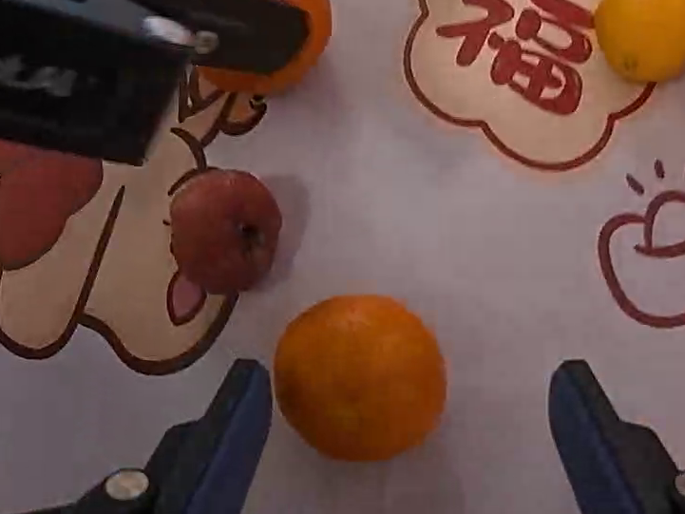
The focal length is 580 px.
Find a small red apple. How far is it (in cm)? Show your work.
Pixel: (225, 231)
Endpoints: (226, 170), (226, 295)
Span in pixels = 295 − 170 = 125 px
True span ≈ 3.3 cm
Depth = focal length × true span / span in pixels = 580 × 3.3 / 125 = 15.3 cm
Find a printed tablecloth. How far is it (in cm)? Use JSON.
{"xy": [504, 231], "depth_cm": 15.8}
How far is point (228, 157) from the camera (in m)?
0.176
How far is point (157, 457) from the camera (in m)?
0.083
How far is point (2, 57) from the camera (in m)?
0.062
